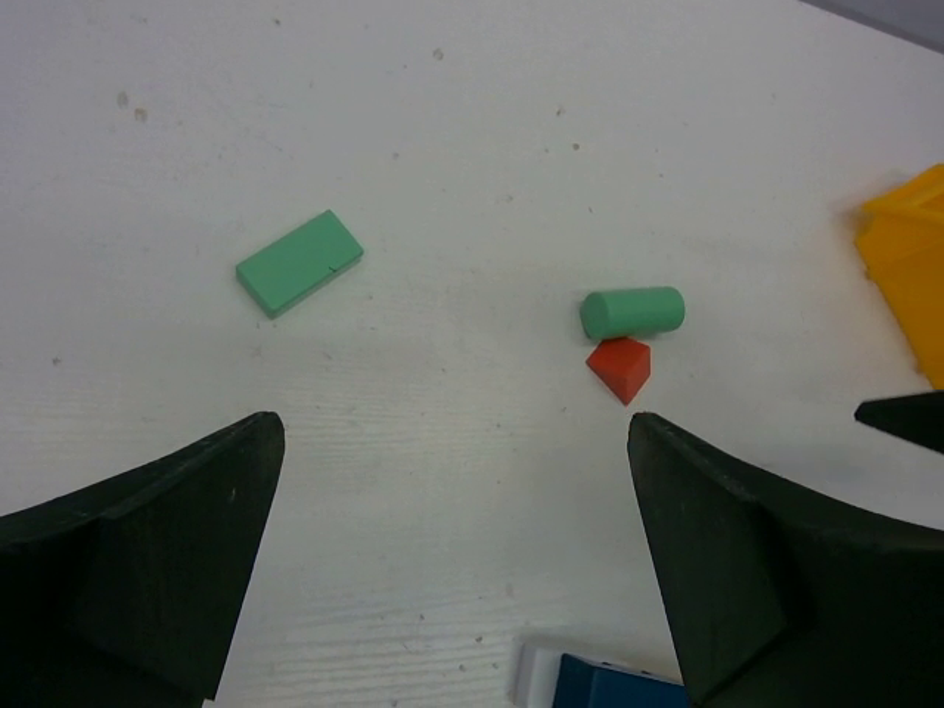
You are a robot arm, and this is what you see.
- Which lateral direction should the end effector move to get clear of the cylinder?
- left
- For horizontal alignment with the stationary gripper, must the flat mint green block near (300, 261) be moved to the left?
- no
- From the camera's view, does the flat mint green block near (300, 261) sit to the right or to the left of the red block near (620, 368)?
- left
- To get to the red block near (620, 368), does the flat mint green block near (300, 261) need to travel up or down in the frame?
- down
